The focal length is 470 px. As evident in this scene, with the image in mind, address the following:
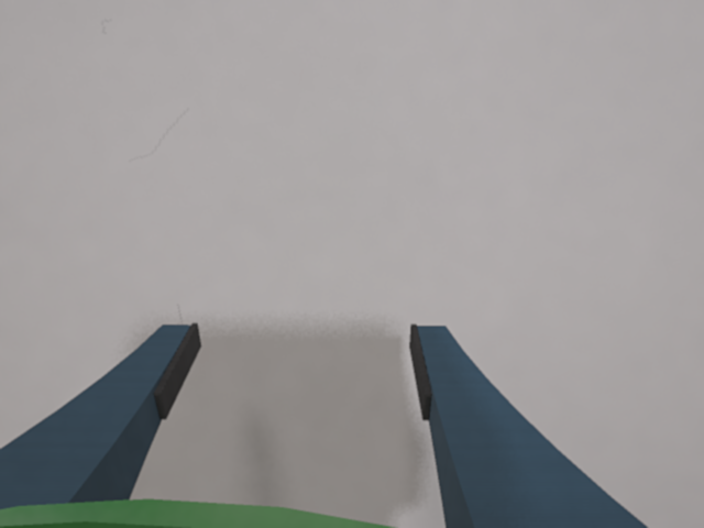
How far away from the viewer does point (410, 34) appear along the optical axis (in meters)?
0.11

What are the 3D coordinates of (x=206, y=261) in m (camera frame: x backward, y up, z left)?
(-0.130, 0.001, 0.040)

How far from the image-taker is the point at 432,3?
10.5cm

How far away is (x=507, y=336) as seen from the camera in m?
0.14

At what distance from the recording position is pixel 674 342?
0.463ft

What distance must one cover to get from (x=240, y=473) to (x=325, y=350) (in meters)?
0.06

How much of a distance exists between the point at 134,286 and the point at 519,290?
0.11 m

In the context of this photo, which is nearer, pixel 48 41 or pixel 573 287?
pixel 48 41

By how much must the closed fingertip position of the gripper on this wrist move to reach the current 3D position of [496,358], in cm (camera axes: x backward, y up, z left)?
(-4.1, -1.3, -5.4)

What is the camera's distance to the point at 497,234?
127 millimetres

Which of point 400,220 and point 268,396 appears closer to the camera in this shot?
point 400,220

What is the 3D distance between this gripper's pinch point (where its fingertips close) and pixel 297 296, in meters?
0.03

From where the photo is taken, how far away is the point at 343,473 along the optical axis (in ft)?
0.53

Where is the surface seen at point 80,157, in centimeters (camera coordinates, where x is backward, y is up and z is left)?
(-11.9, 2.7, 6.8)

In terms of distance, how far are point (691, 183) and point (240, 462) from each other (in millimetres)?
158

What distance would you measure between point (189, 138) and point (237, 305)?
4.8 cm

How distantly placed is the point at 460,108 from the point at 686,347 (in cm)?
10.2

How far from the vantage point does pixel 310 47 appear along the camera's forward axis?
109 millimetres

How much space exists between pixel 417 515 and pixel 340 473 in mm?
35

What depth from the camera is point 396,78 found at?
0.11 meters

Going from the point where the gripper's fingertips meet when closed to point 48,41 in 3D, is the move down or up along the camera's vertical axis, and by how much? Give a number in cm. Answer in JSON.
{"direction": "up", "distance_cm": 6.6}

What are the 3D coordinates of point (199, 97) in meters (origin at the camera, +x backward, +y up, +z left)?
(-0.113, 0.040, 0.037)

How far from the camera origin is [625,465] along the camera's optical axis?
16.1 cm

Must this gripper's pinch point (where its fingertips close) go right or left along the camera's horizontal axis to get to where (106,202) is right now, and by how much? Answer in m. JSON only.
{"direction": "left", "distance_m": 0.054}
